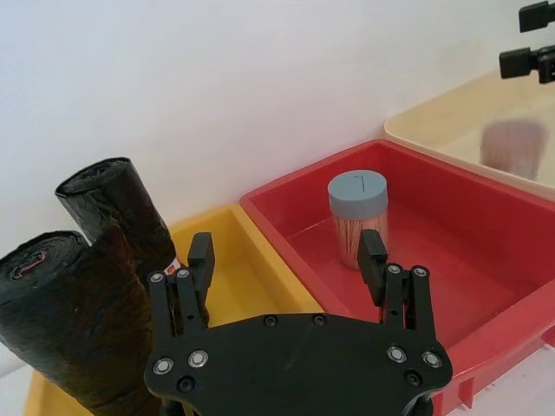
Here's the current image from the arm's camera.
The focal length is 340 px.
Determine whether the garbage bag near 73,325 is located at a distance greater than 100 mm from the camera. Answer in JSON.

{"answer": true}

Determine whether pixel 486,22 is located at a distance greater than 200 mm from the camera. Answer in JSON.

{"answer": true}

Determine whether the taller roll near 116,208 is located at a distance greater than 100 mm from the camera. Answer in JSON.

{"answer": true}

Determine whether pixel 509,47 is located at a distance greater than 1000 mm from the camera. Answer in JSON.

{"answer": false}

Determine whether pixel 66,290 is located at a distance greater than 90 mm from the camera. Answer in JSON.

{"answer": true}

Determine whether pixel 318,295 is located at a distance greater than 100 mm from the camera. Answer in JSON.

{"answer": true}

